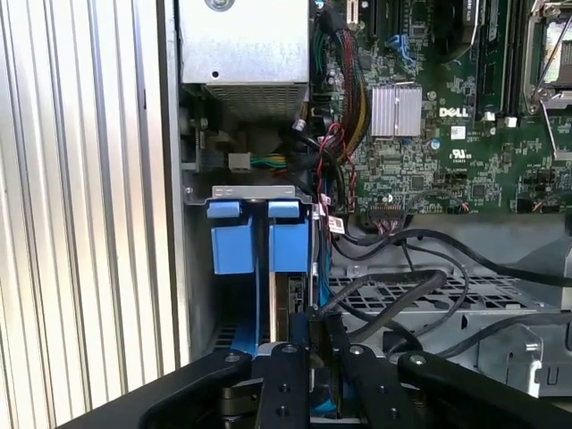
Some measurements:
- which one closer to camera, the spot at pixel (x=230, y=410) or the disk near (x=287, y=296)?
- The spot at pixel (x=230, y=410)
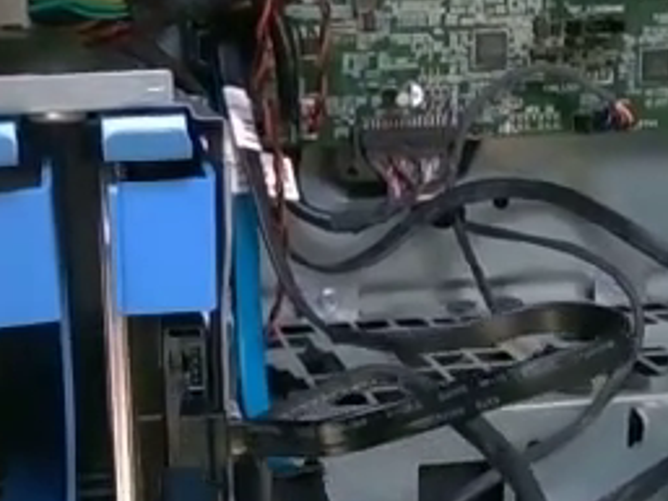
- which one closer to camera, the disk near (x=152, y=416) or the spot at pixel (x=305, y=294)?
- The disk near (x=152, y=416)
